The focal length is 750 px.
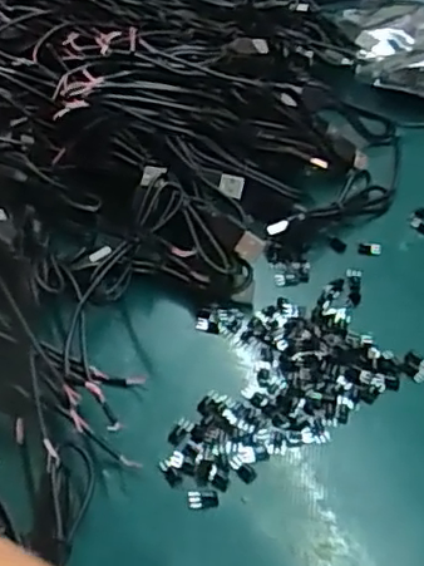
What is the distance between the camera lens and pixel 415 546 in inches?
12.67

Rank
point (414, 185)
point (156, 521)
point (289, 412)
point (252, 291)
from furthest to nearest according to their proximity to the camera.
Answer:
point (414, 185), point (252, 291), point (289, 412), point (156, 521)

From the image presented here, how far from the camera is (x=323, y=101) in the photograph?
1.503 ft

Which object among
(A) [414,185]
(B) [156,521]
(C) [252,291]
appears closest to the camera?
(B) [156,521]

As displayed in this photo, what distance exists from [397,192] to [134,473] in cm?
22.6

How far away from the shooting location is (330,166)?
0.449m

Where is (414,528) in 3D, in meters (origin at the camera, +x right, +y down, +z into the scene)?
(0.080, 0.097, 0.327)

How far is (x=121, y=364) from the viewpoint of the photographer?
0.371 m

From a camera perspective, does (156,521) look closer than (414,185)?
Yes

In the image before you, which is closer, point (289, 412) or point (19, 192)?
point (289, 412)

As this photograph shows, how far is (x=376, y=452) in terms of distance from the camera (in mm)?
347

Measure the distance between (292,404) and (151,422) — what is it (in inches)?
2.56

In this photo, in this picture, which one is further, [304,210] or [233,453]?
[304,210]

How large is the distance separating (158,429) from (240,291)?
0.278 ft

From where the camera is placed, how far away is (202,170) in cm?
40.8

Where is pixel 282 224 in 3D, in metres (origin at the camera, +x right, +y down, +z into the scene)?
(0.038, -0.033, 0.418)

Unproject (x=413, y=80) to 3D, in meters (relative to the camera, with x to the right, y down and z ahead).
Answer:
(0.131, -0.132, 0.497)

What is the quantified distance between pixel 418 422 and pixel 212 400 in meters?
0.092

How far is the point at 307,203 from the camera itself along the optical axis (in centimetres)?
43.2

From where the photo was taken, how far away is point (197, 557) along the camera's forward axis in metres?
0.311

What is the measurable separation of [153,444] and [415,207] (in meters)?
0.210

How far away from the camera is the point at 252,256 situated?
391 mm

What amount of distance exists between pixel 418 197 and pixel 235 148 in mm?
111
